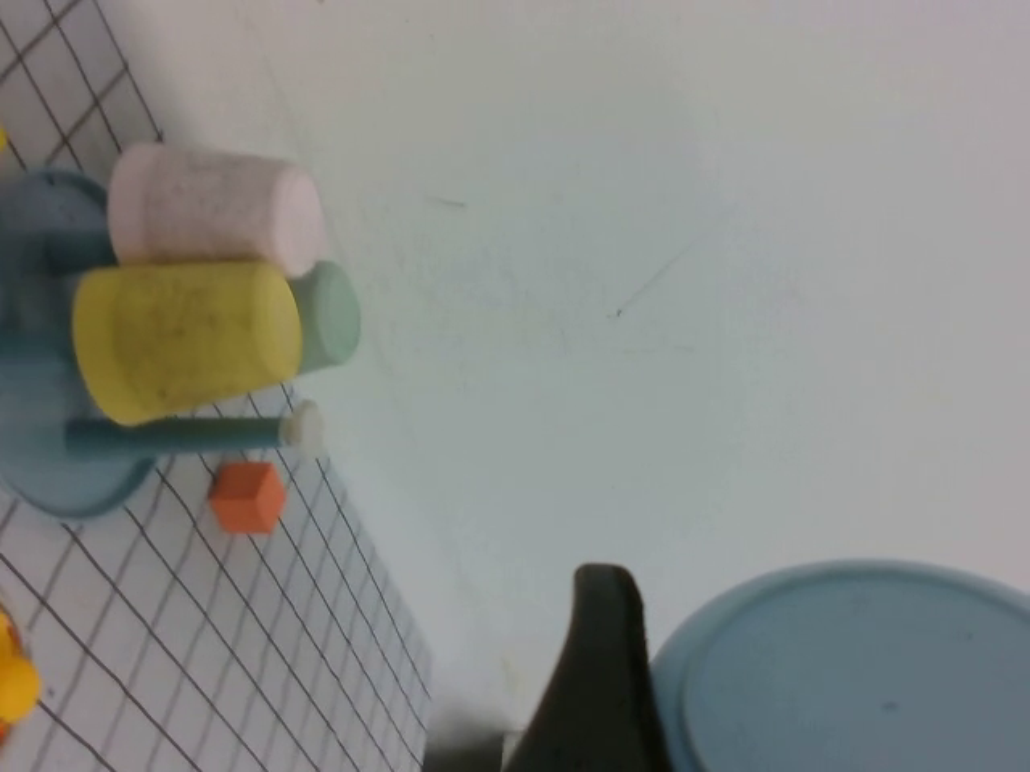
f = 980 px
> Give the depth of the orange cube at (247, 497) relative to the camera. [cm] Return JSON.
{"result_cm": 72.0}
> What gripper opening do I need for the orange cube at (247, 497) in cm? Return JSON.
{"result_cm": 5.5}
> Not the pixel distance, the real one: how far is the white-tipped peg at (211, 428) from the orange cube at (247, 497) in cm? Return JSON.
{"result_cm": 17.0}
